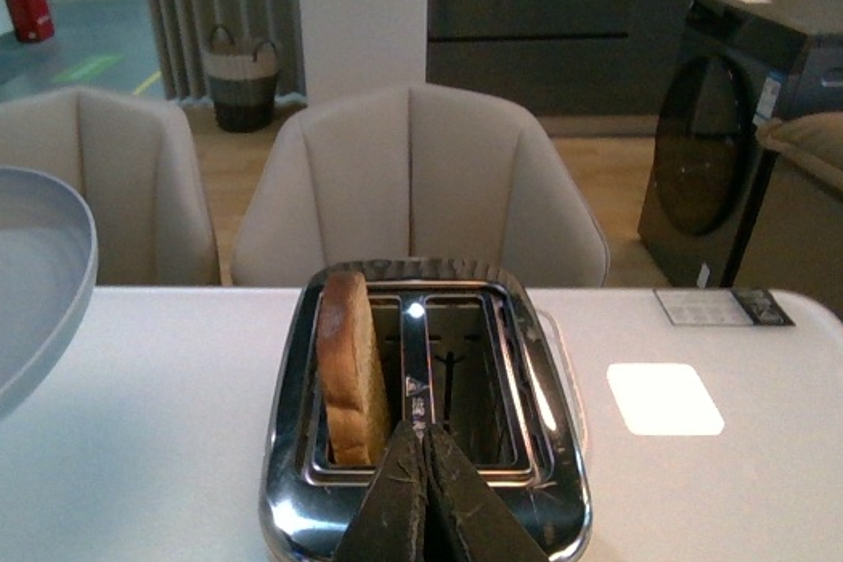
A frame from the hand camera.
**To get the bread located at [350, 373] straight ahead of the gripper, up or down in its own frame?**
down

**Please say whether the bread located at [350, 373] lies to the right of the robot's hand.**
no

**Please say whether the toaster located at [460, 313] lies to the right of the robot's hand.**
yes

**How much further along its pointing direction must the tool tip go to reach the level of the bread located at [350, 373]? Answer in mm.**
165 millimetres

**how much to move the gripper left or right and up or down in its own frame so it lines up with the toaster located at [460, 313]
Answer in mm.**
51 millimetres right, then 144 millimetres down

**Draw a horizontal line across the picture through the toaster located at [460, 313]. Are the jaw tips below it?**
yes

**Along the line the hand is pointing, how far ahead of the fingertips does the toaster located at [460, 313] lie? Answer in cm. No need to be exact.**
28 centimetres

